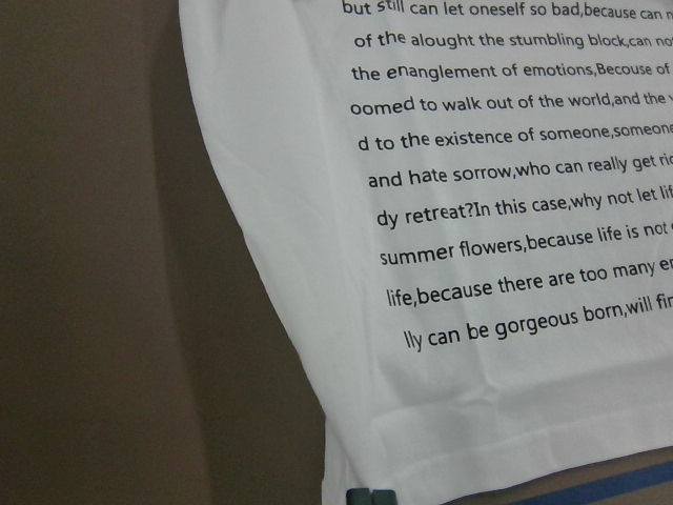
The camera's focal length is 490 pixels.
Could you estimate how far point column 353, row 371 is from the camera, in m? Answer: The depth of point column 353, row 371 is 0.194 metres.
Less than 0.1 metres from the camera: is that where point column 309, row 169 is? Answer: Nope.
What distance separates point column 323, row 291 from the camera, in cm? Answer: From the viewpoint of this photo, point column 323, row 291 is 21.3 centimetres away.
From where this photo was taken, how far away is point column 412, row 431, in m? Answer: From where the picture was taken, point column 412, row 431 is about 0.247 metres away.
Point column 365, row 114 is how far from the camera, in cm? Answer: From the lens, point column 365, row 114 is about 28.0 centimetres away.
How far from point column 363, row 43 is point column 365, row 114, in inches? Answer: A straight line from point column 365, row 114 to point column 363, row 43 would be 1.8 inches long.
